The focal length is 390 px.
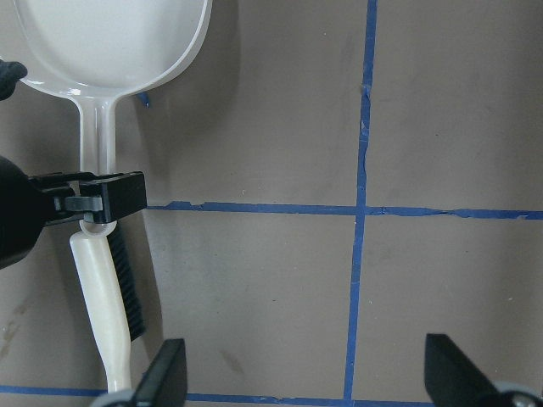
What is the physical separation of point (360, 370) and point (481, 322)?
151 millimetres

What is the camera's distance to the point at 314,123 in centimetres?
42.4

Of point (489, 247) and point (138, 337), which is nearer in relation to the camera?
point (489, 247)

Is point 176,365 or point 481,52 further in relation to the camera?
point 481,52

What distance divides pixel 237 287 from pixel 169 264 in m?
0.08

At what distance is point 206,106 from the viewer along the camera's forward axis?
42.5 centimetres

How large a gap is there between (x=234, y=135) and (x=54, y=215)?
214 mm

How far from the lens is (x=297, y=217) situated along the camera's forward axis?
0.44 metres

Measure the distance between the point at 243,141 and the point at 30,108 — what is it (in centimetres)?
23.8

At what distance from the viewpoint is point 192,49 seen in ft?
1.29

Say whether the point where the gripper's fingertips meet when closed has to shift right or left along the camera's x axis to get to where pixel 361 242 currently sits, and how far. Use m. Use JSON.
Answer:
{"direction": "right", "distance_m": 0.087}

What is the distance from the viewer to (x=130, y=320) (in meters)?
0.45

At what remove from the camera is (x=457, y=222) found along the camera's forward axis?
0.44m

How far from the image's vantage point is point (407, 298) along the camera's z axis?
1.490ft

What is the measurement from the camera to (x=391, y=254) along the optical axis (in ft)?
1.46

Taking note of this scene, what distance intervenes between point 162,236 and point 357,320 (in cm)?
24.5

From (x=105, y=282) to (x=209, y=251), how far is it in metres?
0.11

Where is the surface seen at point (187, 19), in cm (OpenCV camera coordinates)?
(-8.8, -19.0, 40.8)

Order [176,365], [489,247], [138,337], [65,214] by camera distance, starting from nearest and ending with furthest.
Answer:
[176,365], [65,214], [489,247], [138,337]

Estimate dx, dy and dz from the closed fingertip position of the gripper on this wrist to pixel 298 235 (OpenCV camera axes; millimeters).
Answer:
(16, -22, 285)

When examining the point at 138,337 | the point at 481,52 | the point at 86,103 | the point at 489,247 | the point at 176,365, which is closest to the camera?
the point at 176,365

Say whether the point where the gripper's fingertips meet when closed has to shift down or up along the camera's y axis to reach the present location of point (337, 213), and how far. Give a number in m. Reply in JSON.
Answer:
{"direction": "up", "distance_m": 0.047}

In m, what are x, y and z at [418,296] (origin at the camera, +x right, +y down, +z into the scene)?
(0.167, 0.107, 0.453)

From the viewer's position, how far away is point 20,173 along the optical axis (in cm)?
24.4

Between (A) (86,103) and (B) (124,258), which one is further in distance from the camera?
(B) (124,258)

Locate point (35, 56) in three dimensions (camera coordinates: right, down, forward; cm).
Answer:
(-25.0, -15.5, 41.3)

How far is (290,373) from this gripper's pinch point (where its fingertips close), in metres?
0.35
